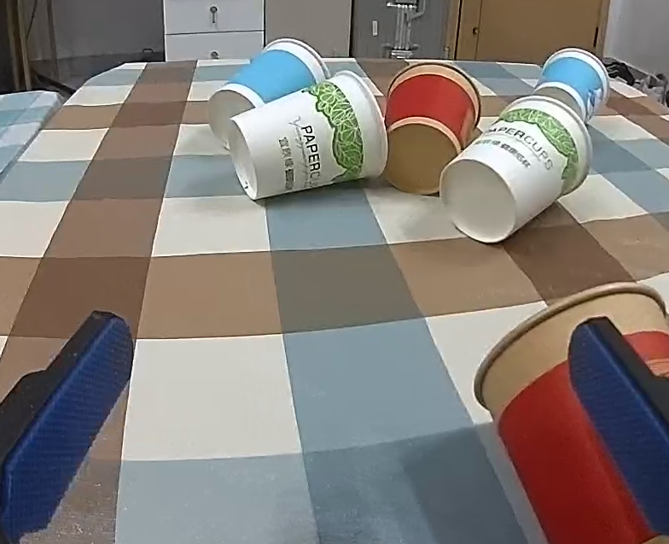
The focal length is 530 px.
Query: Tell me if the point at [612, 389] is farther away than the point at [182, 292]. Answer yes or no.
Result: No
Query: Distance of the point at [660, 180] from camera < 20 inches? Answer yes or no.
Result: Yes
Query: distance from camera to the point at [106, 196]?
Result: 13.3 inches
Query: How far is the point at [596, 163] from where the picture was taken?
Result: 16.0 inches
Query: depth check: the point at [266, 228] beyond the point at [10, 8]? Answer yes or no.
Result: No
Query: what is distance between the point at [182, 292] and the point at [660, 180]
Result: 15.0 inches
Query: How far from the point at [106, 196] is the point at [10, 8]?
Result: 87.8 inches
